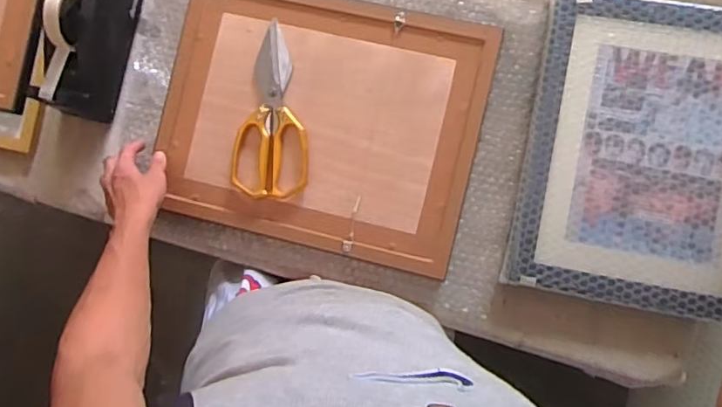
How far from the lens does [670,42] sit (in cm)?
66.4

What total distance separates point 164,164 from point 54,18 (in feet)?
0.708

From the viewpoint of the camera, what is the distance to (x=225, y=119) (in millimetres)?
735

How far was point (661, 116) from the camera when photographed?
667mm

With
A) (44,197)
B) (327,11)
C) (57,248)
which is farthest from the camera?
(57,248)

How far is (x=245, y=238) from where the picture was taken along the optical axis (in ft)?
2.461

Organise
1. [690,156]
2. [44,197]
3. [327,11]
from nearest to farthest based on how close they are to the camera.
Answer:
[690,156]
[327,11]
[44,197]

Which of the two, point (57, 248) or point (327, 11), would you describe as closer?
point (327, 11)

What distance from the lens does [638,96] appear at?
0.669m

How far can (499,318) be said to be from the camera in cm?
70.0

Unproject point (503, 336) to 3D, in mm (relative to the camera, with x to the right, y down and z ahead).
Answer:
(178, 166, 702)

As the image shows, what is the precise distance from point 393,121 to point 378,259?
17.6 cm

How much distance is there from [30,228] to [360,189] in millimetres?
1570

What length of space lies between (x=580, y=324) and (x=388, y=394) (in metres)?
0.449

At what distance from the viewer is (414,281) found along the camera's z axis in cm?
71.2

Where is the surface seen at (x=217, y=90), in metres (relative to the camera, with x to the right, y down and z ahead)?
(-0.191, -0.150, 0.743)

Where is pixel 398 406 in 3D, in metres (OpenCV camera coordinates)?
(0.020, 0.107, 0.298)

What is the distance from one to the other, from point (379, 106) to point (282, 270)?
25.0cm

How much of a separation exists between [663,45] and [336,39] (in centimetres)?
39.7

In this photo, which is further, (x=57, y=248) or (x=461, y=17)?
(x=57, y=248)

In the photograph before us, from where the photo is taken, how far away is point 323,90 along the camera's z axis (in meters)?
0.718

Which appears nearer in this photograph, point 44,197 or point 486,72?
point 486,72

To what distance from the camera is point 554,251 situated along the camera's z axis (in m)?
0.675
